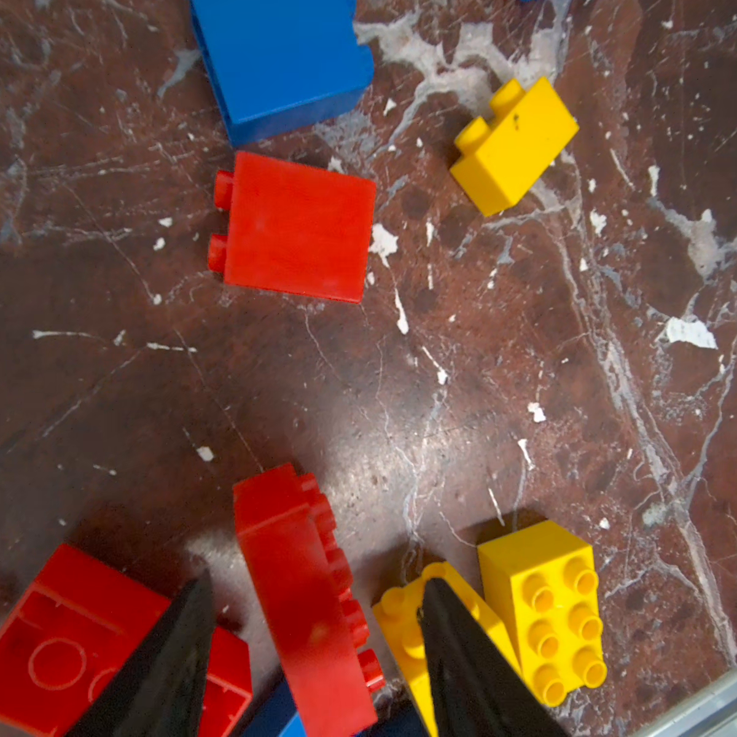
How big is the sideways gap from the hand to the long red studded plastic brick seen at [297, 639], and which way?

left by 4 mm

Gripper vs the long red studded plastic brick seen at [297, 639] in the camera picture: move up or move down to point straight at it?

down

